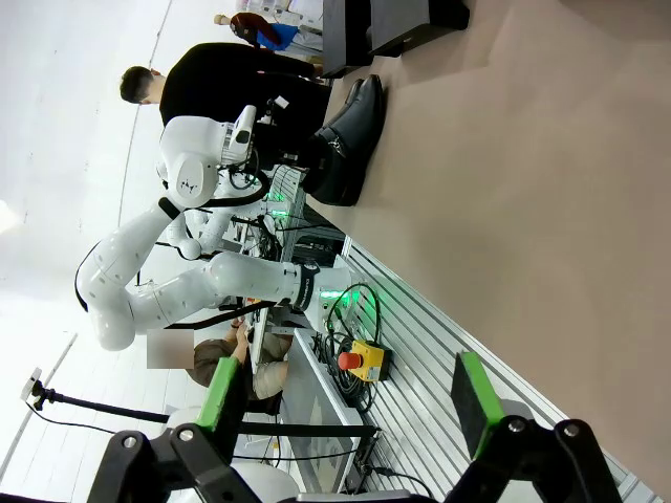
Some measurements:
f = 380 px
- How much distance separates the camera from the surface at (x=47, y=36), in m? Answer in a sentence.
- Judging by eye, the surface at (x=47, y=36) is 3.16m from the camera.
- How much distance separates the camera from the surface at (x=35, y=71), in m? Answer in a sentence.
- Judging by eye, the surface at (x=35, y=71) is 3.25m from the camera.
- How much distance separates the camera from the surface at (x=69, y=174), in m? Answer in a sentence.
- Judging by eye, the surface at (x=69, y=174) is 3.82m from the camera.
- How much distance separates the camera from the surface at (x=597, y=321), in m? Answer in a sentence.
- Judging by eye, the surface at (x=597, y=321) is 0.24m from the camera.
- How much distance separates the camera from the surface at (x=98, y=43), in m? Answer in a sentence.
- Judging by eye, the surface at (x=98, y=43) is 3.49m from the camera.
